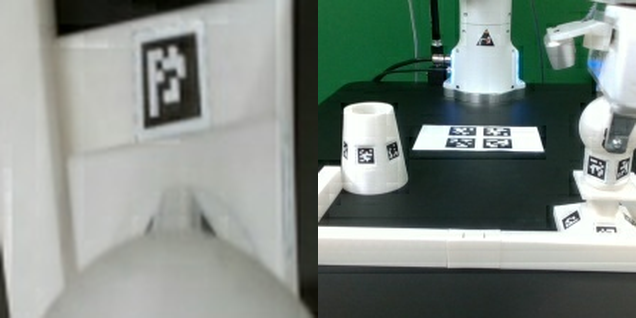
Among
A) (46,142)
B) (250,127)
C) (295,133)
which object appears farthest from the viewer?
(295,133)

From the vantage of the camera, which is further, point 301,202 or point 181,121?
point 301,202

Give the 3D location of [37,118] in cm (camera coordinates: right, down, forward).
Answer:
(-4.1, -0.8, 15.8)

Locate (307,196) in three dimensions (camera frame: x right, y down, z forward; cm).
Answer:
(5.9, 0.9, 19.1)

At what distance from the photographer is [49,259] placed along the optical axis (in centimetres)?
16.3

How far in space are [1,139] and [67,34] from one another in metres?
0.038

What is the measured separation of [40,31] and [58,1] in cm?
2.5

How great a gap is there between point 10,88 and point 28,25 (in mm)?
13

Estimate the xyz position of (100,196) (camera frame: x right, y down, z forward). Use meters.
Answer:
(-0.016, 0.006, 0.126)

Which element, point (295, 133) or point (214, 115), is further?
point (295, 133)

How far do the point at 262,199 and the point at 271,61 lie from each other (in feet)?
0.176

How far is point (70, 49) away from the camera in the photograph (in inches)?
6.95

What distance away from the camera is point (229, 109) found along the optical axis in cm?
16.8

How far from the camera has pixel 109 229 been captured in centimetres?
12.7

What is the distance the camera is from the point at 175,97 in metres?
0.169

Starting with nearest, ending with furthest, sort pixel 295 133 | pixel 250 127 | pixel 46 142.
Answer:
1. pixel 250 127
2. pixel 46 142
3. pixel 295 133

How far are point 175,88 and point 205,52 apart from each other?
1.3 centimetres

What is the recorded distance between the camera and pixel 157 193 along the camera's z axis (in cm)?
12.6

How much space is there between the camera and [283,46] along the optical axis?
173 millimetres

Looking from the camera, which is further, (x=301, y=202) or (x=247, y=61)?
(x=301, y=202)

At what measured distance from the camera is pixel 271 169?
0.412ft

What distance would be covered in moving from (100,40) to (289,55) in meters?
0.069

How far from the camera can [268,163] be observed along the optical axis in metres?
0.125
